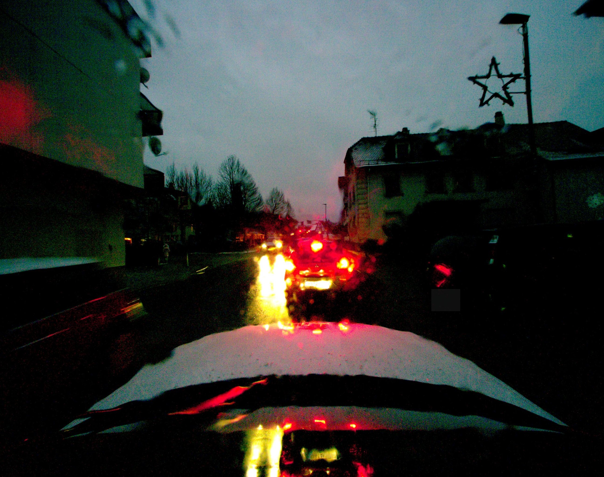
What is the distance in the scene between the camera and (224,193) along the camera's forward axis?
1037 inches

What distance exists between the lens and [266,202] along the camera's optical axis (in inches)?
1952

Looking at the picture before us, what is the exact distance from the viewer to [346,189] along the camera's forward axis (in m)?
24.4

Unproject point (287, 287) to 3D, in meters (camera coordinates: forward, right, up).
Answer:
(5.22, -0.43, -1.14)

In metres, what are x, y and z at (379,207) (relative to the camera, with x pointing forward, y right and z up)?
(16.99, 5.51, 2.22)

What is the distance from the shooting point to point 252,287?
7163 millimetres

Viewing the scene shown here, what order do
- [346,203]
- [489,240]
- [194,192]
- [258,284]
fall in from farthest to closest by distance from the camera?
[346,203]
[194,192]
[258,284]
[489,240]

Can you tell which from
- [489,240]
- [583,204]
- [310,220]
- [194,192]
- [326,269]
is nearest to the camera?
[489,240]

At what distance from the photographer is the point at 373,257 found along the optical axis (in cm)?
1482

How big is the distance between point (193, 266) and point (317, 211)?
413 inches

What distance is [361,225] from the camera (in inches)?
672

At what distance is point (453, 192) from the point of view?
16551 mm

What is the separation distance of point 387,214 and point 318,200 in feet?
42.7

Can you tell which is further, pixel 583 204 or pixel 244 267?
pixel 583 204

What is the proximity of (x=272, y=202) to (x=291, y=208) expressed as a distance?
6090 millimetres

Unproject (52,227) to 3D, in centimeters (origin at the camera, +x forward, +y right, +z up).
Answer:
(679, -762, 28)

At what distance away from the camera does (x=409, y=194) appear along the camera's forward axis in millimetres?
16809

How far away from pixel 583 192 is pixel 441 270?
19.2m

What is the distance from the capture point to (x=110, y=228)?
28.8 ft

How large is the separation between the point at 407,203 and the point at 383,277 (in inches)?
431

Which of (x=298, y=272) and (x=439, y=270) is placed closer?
(x=439, y=270)

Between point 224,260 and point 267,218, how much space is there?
71.9 ft
